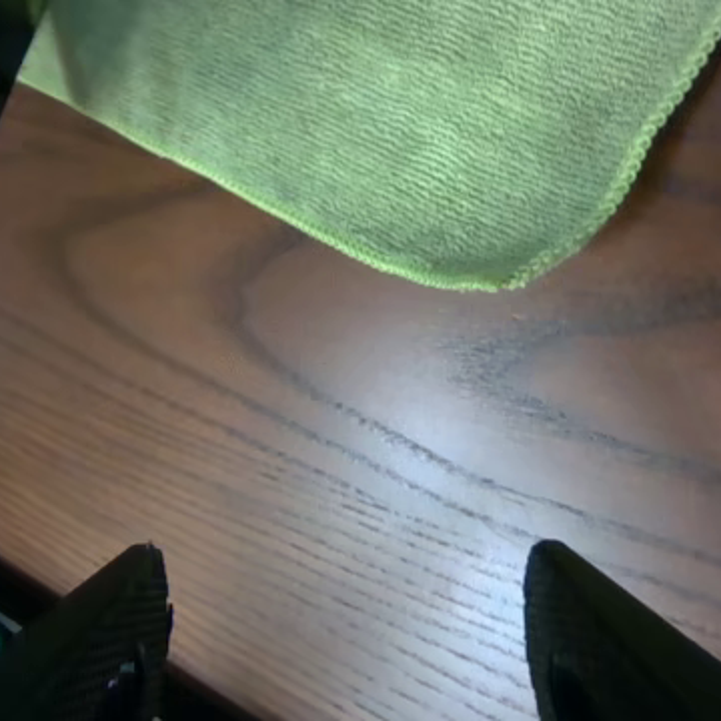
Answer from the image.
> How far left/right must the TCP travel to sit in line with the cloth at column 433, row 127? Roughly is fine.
right: 3 cm
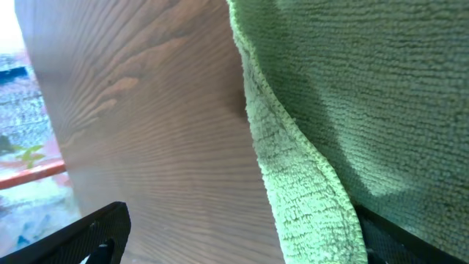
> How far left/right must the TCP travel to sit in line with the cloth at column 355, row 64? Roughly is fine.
right: 4 cm
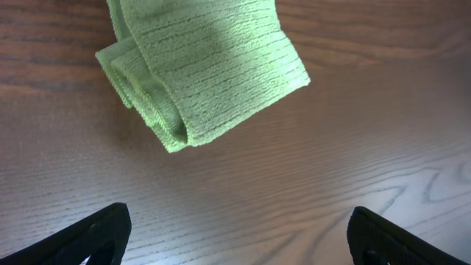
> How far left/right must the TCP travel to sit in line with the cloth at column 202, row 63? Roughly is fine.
left: 3 cm
